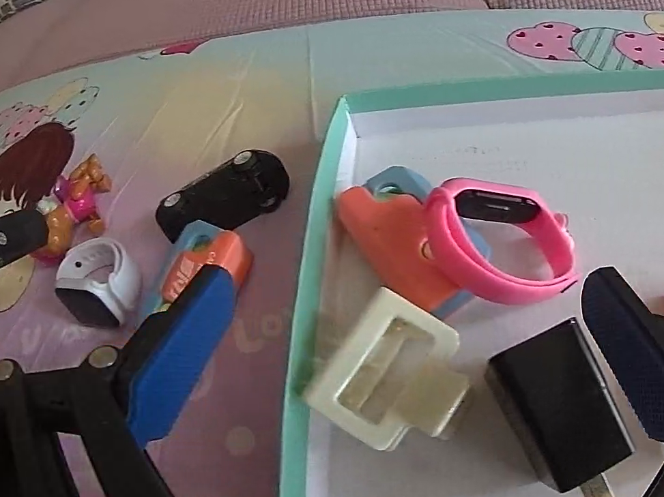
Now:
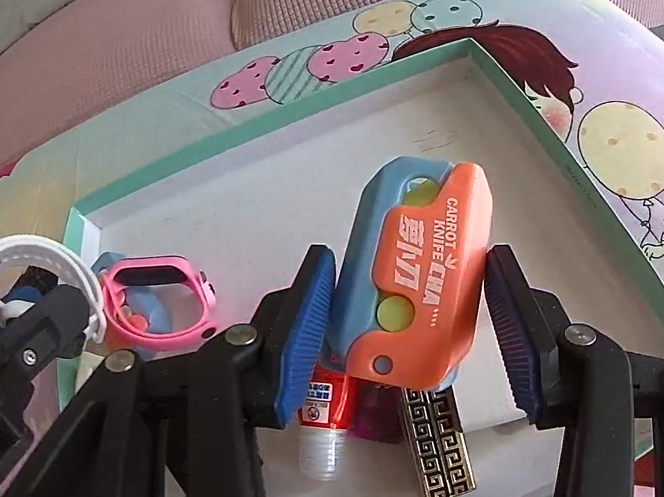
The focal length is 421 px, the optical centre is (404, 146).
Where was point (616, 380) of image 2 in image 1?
on the gripper
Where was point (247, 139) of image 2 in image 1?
[595, 90]
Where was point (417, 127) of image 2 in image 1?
out of view
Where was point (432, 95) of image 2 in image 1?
out of view
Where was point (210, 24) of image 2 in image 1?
out of view
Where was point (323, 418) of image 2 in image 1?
out of view
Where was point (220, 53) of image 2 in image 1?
[476, 5]
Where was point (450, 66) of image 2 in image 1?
out of view
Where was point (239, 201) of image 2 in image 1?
[576, 152]
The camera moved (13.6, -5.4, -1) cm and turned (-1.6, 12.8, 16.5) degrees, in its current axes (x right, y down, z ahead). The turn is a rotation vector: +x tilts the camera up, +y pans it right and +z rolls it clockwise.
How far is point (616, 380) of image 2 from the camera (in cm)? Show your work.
Match in image 1: it moves with the camera, so can't triangulate
Depth ≈ 6.2 cm
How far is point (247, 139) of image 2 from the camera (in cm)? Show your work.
Match in image 1: (595, 90)
Lens distortion: too large to triangulate
Depth ≈ 23.9 cm
